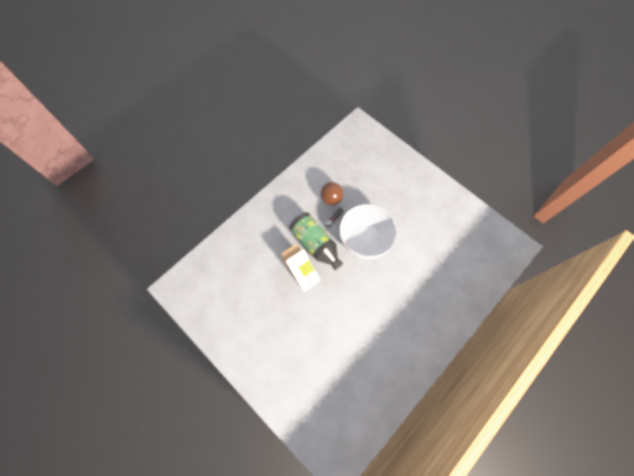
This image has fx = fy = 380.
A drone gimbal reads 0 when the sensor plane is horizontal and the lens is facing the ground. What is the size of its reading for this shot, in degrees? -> 22
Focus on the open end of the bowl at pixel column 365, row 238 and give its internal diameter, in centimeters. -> 14.4
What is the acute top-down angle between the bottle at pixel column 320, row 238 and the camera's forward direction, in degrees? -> 40
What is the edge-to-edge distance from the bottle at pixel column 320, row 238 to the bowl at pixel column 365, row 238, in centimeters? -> 1.7
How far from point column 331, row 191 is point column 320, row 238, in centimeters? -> 14.3
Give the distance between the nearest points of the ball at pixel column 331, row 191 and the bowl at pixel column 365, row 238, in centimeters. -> 5.5
